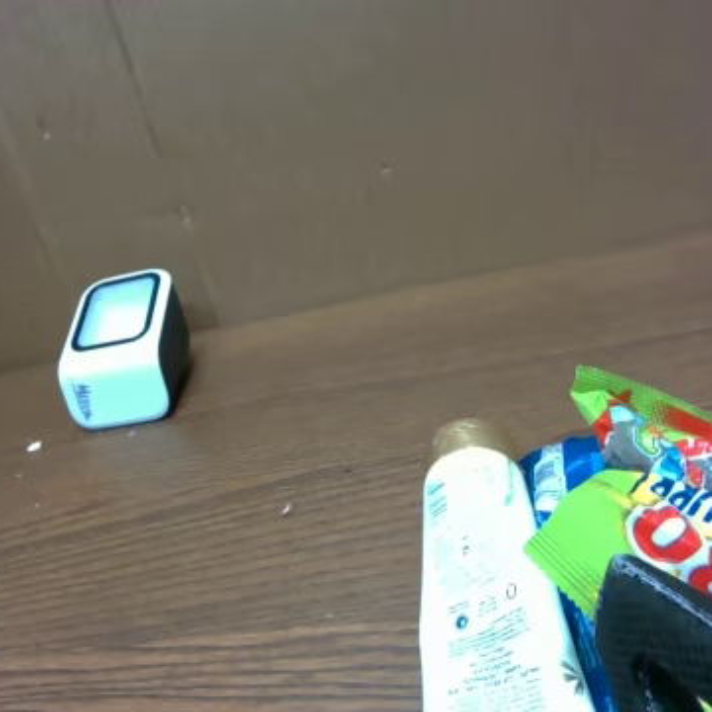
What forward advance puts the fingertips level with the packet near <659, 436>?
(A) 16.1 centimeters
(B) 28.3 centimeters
A
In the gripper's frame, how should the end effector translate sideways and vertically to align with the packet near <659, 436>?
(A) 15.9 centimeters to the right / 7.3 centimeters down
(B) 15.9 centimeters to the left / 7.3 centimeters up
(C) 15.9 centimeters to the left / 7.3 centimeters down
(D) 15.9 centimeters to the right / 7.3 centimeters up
A
